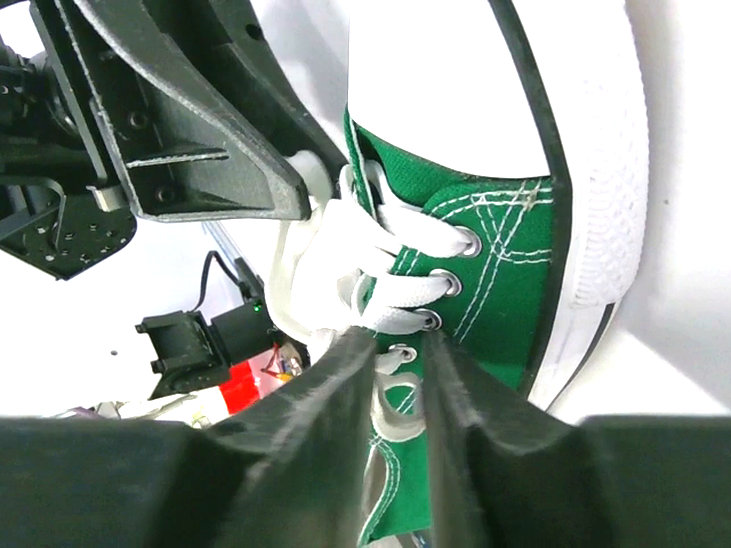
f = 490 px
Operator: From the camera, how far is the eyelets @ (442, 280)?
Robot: 5.3 inches from the camera.
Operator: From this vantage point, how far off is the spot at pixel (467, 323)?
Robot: Close to 5.6 inches.
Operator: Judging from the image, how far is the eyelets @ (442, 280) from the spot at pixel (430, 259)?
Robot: ~0.3 inches
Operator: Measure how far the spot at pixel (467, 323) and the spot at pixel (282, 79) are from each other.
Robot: ~4.8 inches
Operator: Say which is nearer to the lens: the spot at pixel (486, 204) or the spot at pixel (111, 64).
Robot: The spot at pixel (486, 204) is nearer.
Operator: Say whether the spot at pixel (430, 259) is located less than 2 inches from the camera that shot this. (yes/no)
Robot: No.
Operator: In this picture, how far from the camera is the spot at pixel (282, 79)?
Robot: The depth is 7.6 inches.
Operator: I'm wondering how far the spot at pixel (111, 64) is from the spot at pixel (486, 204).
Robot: They're about 6.2 inches apart.
